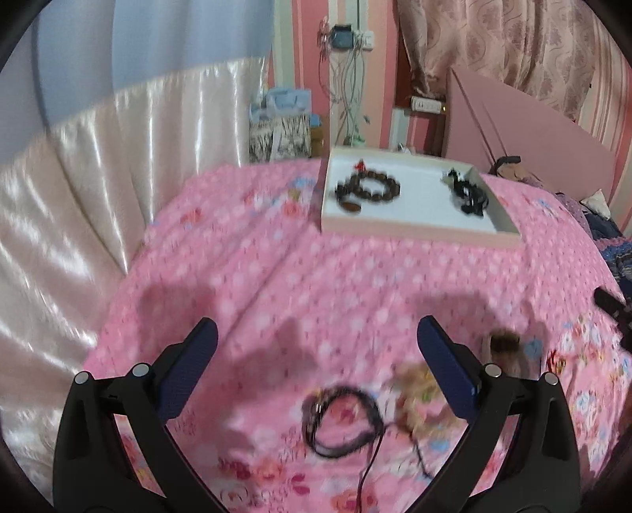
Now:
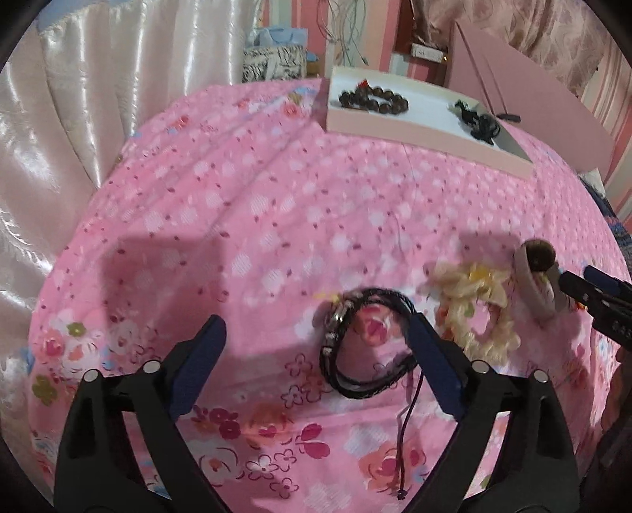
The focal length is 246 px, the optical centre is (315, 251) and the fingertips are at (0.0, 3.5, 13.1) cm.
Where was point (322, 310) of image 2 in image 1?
[308, 400]
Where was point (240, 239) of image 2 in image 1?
[249, 348]
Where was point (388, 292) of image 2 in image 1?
[357, 390]
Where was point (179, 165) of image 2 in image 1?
[197, 266]
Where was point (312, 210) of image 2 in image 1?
[305, 321]
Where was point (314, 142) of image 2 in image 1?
[309, 250]
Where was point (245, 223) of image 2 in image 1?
[253, 336]
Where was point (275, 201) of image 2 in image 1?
[275, 317]
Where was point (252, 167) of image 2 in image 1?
[258, 277]
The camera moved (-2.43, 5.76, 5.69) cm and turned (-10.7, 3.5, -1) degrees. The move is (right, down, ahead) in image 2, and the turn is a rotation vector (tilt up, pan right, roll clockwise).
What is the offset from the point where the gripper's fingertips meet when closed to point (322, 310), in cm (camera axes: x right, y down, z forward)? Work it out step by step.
In image 1: (308, 400)
Lens distortion: too large to triangulate
Estimated depth ≈ 15.2 cm
Right of the camera = (x − centre x) × depth / focal length = (322 − 315) × 15.2 / 246 = 0.4 cm
Down from the camera = (y − centre y) × depth / focal length = (310 − 251) × 15.2 / 246 = 3.6 cm
Offset = (right, down, depth) − fingertips = (0.4, 3.6, 15.2) − (0.0, 3.5, 13.1) = (0.4, 0.1, 2.1) cm
If I closed now, would that point be between the fingertips? no
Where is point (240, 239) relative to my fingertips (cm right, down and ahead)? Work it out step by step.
In image 1: (249, 348)
Lens distortion: too large to triangulate
Estimated depth ≈ 16.4 cm
Right of the camera ≈ -5.2 cm
Down from the camera ≈ -0.8 cm
Offset = (right, down, depth) − fingertips = (-5.2, -0.8, 16.4) − (0.0, 3.5, 13.1) = (-5.2, -4.3, 3.3) cm
If I closed now, would that point be between the fingertips? no
